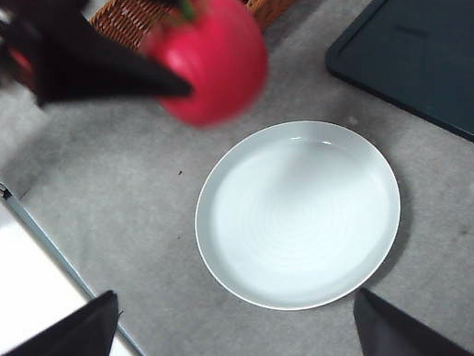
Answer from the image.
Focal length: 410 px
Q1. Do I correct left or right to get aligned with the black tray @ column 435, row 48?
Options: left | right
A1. right

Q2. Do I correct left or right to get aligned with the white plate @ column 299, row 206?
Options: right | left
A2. right

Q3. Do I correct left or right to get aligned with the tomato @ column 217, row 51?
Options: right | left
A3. left

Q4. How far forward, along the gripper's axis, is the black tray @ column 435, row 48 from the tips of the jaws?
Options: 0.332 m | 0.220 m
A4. 0.332 m

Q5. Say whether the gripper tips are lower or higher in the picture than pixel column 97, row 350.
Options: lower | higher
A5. higher

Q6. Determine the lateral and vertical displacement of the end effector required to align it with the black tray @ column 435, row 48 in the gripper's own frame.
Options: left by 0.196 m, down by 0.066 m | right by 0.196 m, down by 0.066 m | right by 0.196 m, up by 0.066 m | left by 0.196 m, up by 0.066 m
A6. right by 0.196 m, up by 0.066 m

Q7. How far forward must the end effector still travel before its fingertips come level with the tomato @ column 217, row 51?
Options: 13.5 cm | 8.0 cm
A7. 13.5 cm

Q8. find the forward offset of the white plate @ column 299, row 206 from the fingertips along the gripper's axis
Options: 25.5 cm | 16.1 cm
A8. 25.5 cm

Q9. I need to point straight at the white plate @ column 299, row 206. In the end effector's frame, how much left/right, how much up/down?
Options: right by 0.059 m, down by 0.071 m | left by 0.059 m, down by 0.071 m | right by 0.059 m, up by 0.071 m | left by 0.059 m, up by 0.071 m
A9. right by 0.059 m, down by 0.071 m

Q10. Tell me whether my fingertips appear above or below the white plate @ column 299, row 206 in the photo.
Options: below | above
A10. below

